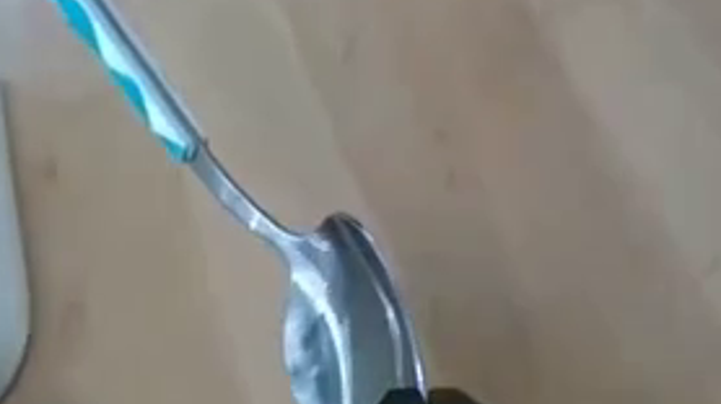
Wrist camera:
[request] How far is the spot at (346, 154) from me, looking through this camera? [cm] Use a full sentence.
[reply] From the viewpoint of this photo, the spot at (346, 154) is 18.4 centimeters away.
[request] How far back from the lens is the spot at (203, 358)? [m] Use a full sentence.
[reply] The spot at (203, 358) sits 0.197 meters from the camera.
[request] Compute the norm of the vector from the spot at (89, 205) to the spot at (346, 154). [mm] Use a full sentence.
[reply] In the real scene, the spot at (89, 205) and the spot at (346, 154) are separated by 96 millimeters, point to point.
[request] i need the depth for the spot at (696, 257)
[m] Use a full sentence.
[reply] The spot at (696, 257) has a depth from the camera of 0.133 meters.
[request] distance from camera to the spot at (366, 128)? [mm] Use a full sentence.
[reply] The z-distance from the camera to the spot at (366, 128) is 182 millimeters.
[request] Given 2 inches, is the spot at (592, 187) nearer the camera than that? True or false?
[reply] False
